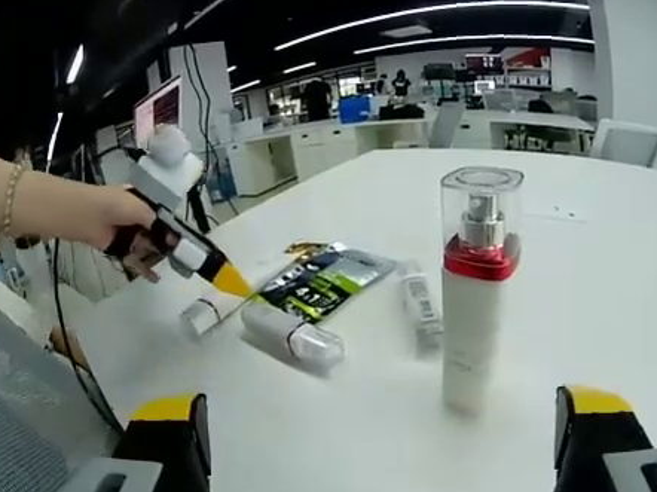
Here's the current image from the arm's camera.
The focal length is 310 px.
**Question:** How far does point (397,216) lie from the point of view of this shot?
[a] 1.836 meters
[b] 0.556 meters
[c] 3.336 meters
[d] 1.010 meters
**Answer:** [b]

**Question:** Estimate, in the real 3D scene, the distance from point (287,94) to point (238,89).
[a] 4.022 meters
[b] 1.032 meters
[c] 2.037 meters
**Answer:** [b]

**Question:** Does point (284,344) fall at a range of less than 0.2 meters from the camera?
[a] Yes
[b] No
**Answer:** [b]

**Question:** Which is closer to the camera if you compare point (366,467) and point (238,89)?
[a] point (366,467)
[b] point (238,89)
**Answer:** [a]

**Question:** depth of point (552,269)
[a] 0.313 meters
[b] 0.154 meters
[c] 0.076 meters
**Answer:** [a]

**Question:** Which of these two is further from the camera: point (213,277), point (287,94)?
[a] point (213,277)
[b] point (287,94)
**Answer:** [b]

